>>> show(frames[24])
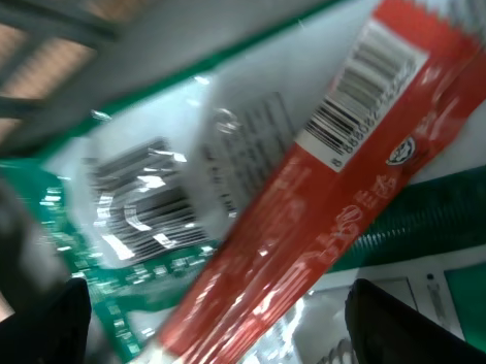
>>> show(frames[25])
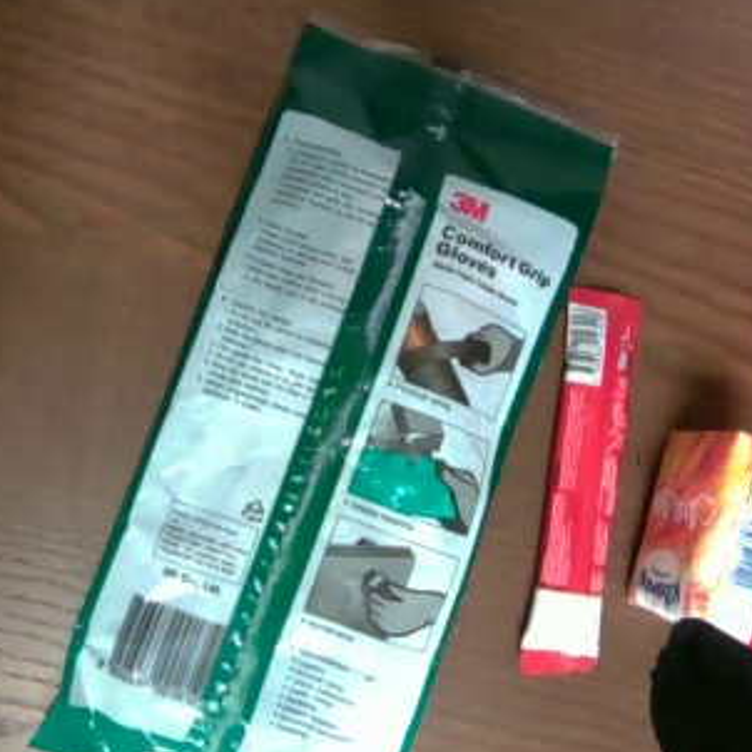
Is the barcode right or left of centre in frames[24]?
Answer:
Right.
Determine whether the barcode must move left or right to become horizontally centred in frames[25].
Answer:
Right.
